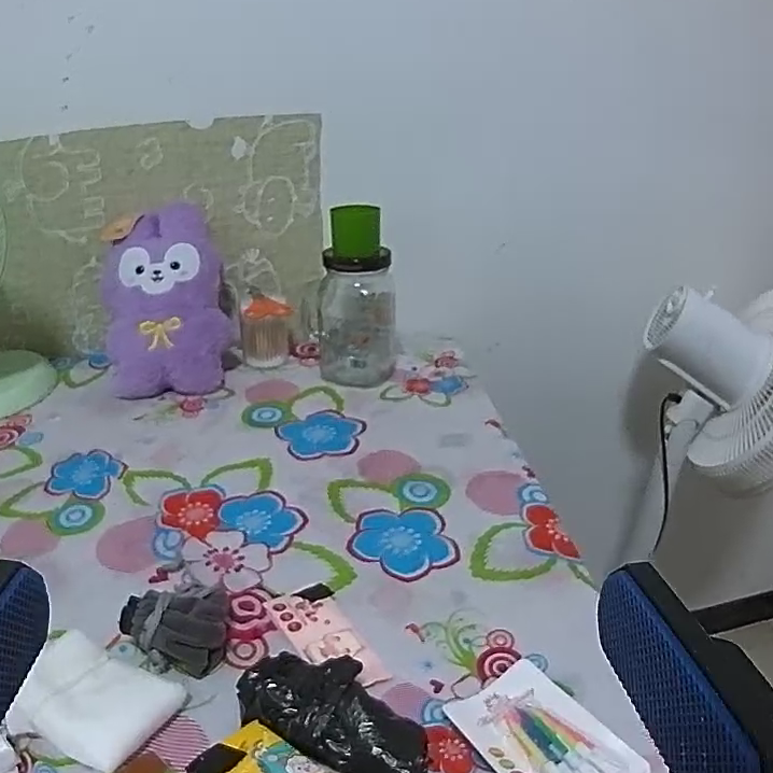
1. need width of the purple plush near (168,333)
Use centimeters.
12.9 centimetres
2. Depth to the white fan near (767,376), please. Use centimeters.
66.3 centimetres
